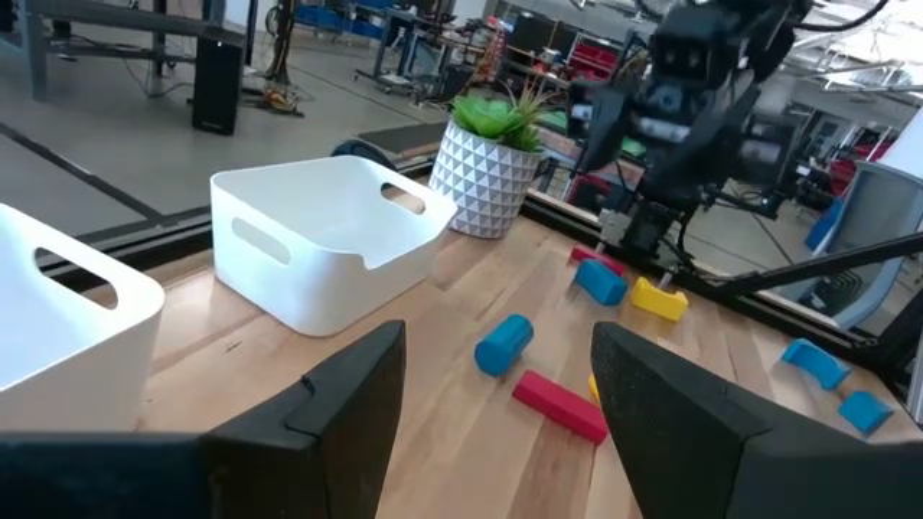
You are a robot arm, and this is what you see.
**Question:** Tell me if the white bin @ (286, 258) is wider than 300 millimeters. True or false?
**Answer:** false

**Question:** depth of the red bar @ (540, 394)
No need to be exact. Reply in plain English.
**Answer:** The depth at the red bar @ (540, 394) is 361 millimeters.

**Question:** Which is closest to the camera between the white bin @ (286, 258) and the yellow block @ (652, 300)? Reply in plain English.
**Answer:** The white bin @ (286, 258) and the yellow block @ (652, 300) differ in depth, and the closer of them is the white bin.

